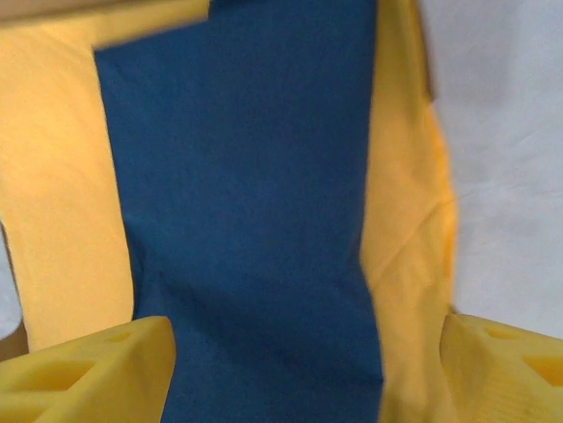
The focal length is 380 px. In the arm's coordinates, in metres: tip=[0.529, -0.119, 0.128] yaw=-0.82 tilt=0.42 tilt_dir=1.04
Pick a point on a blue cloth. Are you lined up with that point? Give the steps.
Blue cloth: pixel (238, 109)
Spot straight below the gripper: (324, 268)
Offset right in the picture ≈ -0.036 m
Offset up in the picture ≈ 0.066 m
Picture right, in the arm's axes = (cos(yaw), sin(yaw)) = (cos(-0.82), sin(-0.82)) = (0.682, -0.731)
Picture up, in the arm's axes = (-sin(yaw), cos(yaw)) = (0.731, 0.682)
Move = offset right · picture right + offset up · picture up = -0.036 · (0.682, -0.731) + 0.066 · (0.731, 0.682) = (0.024, 0.071) m
Target = tip + move = (0.529, -0.119) + (0.024, 0.071) = (0.553, -0.048) m
Distance to move = √(0.024² + 0.071²) = 0.075 m
Lined up (within 0.02 m)? 0.075 ≥ 0.02, so no
